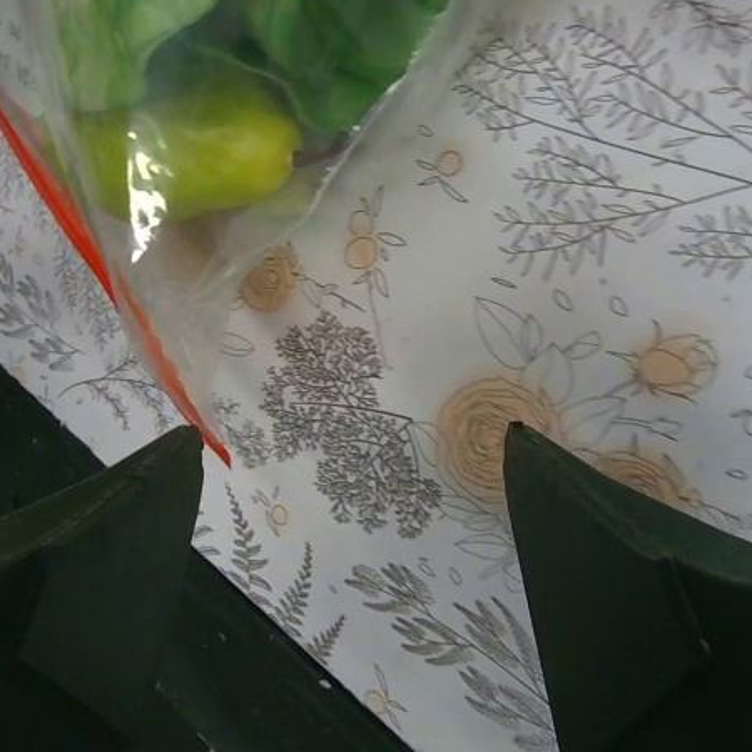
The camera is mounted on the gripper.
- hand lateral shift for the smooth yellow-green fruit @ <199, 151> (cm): 4.4 to the left
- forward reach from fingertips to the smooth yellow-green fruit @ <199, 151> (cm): 8.2
